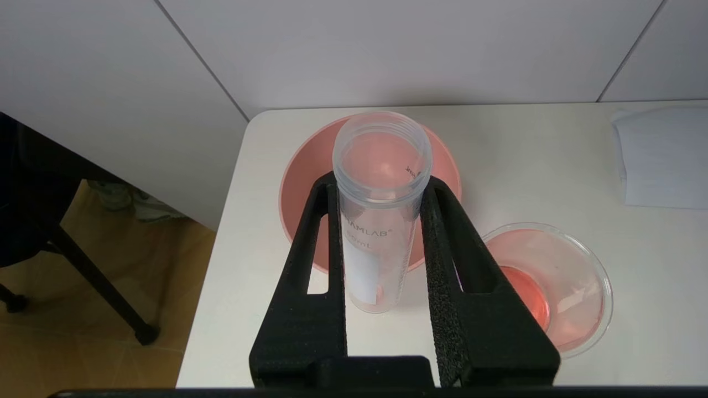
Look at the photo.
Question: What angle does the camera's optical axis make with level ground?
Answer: About 64°

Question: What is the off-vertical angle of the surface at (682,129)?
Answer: About 87°

